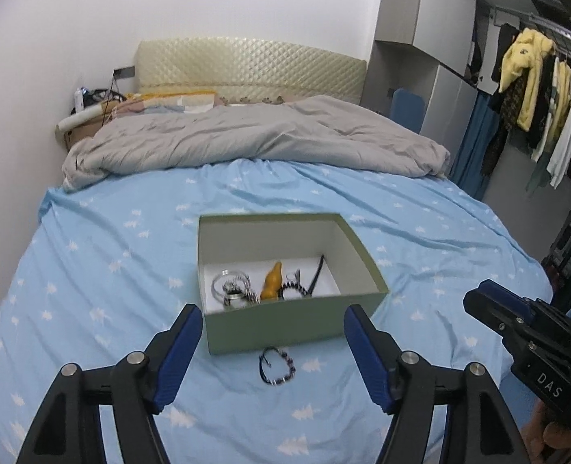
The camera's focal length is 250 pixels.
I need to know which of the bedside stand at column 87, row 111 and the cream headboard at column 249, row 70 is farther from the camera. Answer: The cream headboard
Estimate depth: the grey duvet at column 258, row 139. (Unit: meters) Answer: 0.78 m
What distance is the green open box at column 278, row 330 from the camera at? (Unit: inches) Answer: 12 in
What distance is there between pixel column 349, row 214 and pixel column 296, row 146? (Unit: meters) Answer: 0.33 m
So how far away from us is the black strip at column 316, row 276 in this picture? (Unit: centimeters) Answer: 45 cm
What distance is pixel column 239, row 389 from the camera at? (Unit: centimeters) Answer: 27 cm
